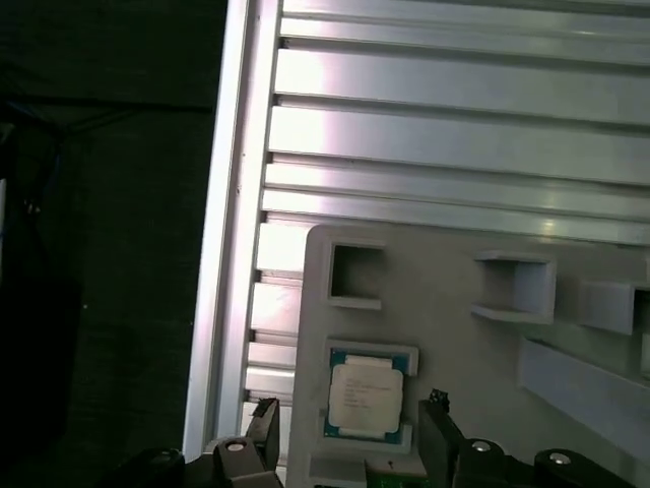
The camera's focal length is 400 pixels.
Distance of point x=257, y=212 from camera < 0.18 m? no
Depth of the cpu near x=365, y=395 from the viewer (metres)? around 0.242 m
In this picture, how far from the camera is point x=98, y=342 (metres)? around 1.123 m
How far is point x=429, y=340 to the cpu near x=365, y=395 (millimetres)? around 54 mm
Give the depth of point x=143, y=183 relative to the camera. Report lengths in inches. around 44.5 in
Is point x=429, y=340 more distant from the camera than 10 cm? yes
